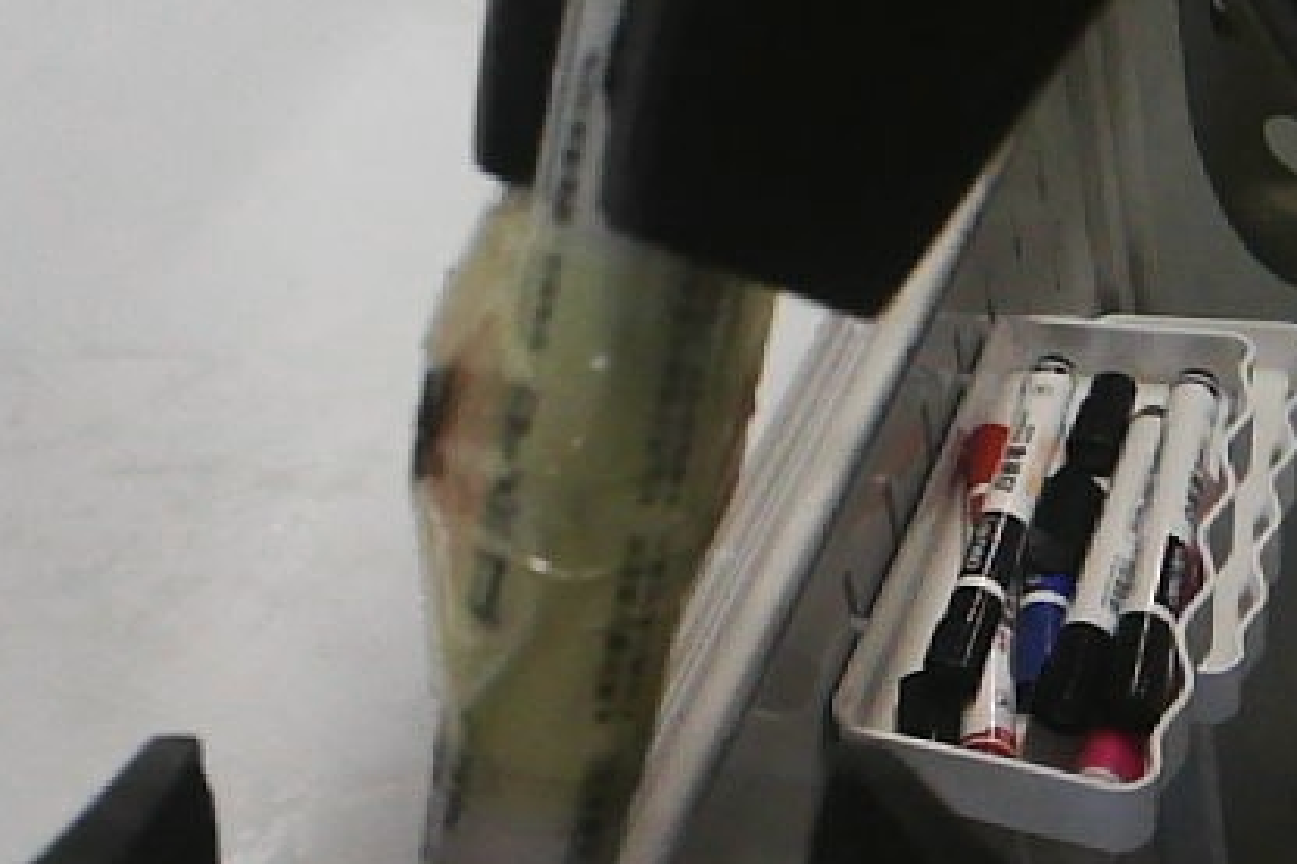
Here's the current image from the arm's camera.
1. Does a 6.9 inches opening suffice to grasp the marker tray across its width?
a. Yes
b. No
a. Yes
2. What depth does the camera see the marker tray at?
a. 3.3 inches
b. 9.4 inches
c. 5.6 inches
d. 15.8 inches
d. 15.8 inches
